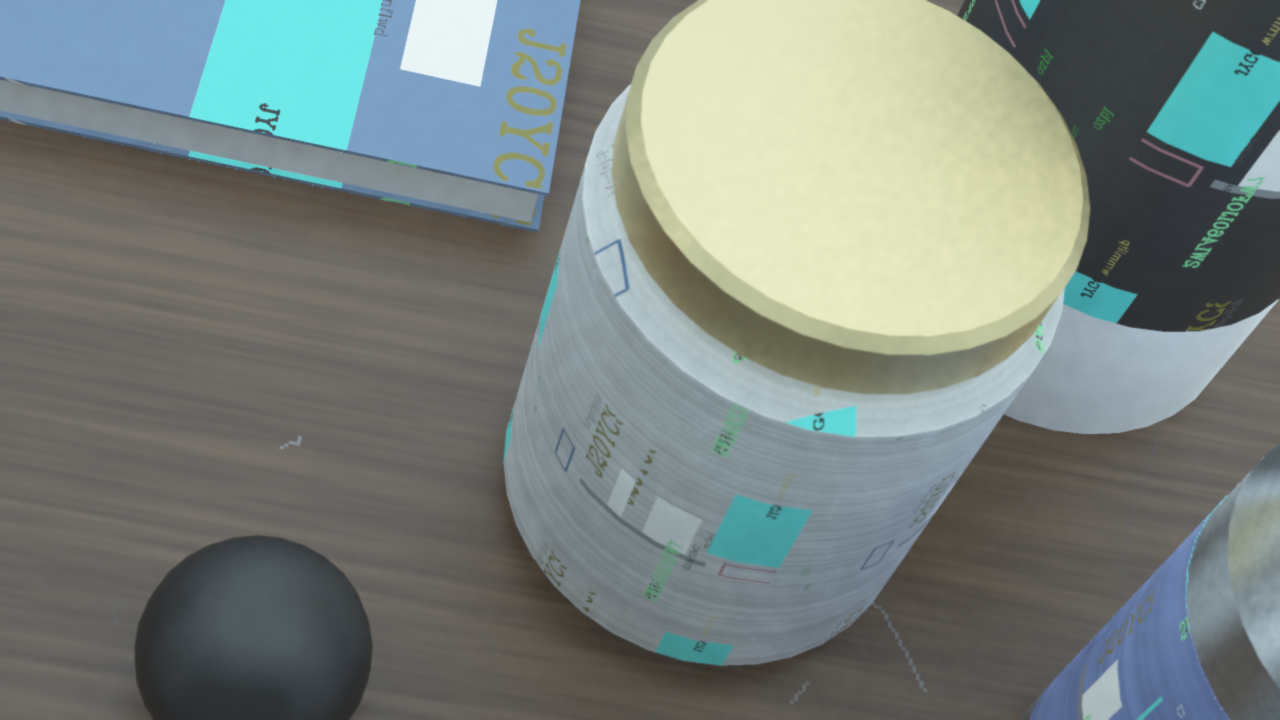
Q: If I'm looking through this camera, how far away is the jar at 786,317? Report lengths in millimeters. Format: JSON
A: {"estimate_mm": 280}
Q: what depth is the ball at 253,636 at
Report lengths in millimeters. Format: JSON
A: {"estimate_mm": 311}
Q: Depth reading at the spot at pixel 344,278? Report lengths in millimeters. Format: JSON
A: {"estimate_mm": 400}
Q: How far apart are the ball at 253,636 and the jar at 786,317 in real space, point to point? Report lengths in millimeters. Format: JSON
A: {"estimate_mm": 102}
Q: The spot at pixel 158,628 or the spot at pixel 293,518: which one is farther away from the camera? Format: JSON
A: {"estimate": "spot at pixel 293,518"}
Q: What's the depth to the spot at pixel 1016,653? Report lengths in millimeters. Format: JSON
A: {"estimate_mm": 385}
